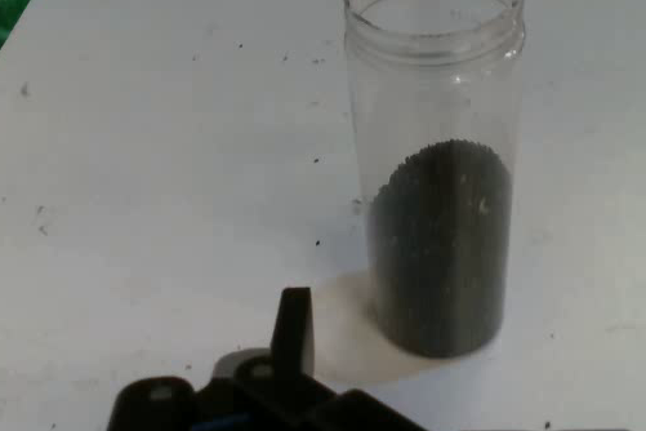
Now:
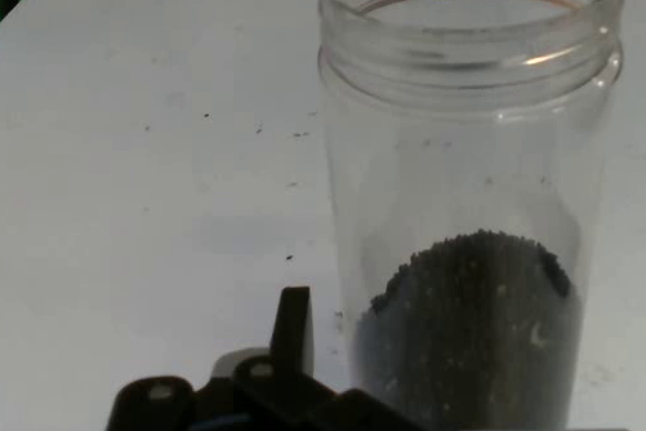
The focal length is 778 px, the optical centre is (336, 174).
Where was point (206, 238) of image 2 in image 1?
[252, 147]
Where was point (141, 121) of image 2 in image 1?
[187, 52]
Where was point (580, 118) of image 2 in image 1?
[499, 77]
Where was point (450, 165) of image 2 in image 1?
[424, 108]
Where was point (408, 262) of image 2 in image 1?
[403, 162]
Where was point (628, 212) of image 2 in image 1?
[578, 117]
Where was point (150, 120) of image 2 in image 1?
[194, 51]
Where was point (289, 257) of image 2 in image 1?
[316, 160]
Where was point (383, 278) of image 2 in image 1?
[387, 174]
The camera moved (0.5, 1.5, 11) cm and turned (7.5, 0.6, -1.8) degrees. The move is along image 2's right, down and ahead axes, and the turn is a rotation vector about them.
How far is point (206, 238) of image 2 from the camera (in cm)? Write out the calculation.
In image 1: (252, 147)
Lens distortion: small
Without the rotation = (252, 147) rotated by (-7.5, -0.6, 1.8) degrees = (243, 246)
Shift in x = 243 − 206 = 37 px
Pixels from centre = 243 − 336 = -93 px
Depth = (focal length × move right − pixels from centre × move ahead) / shift = (778 × 0.5 − (-93) × 11) / 37 = (389 − (-1023)) / 37 = 1412 / 37 = 38.2 cm
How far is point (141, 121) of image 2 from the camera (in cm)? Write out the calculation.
In image 1: (187, 52)
Lens distortion: small
Without the rotation = (187, 52) rotated by (-7.5, -0.6, 1.8) degrees = (183, 150)
Shift in x = 183 − 141 = 42 px
Pixels from centre = 183 − 336 = -153 px
Depth = (focal length × move right − pixels from centre × move ahead) / shift = (778 × 0.5 − (-153) × 11) / 42 = (389 − (-1683)) / 42 = 2072 / 42 = 49.3 cm
